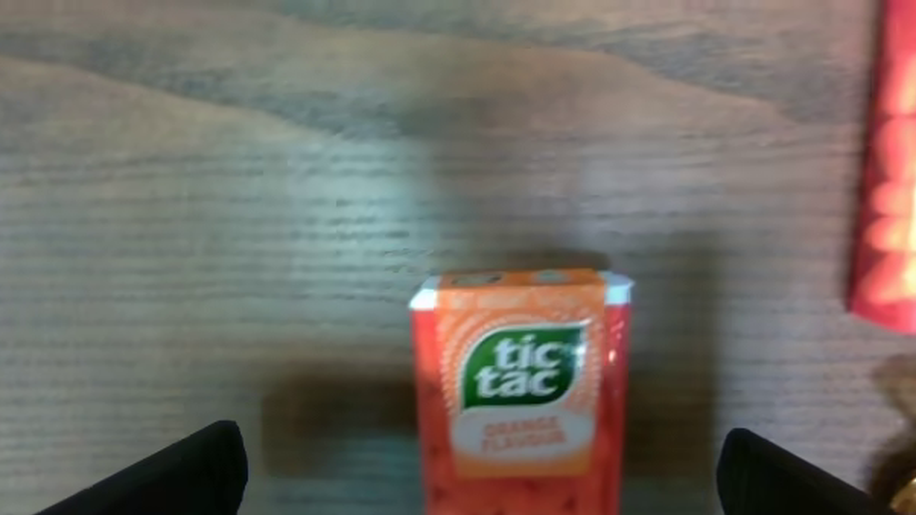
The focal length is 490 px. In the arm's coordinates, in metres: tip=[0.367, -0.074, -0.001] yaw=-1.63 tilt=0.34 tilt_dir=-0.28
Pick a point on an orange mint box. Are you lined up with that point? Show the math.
Orange mint box: pixel (521, 398)
Spot straight below the gripper: (472, 458)
Offset right in the picture ≈ 0.009 m
Offset up in the picture ≈ 0.016 m
Picture right, in the arm's axes = (cos(yaw), sin(yaw)) = (cos(-1.63), sin(-1.63)) = (-0.059, -0.998)
Picture up, in the arm's axes = (-sin(yaw), cos(yaw)) = (0.998, -0.059)
Move = offset right × picture right + offset up × picture up = 0.009 × (-0.059, -0.998) + 0.016 × (0.998, -0.059) = (0.015, -0.010) m
New position = tip + move = (0.367, -0.074) + (0.015, -0.010) = (0.382, -0.084) m
Distance to move = √(0.015² + (-0.010)²) = 0.018 m
Lined up (within 0.02 m)? 0.018 < 0.02, so yes
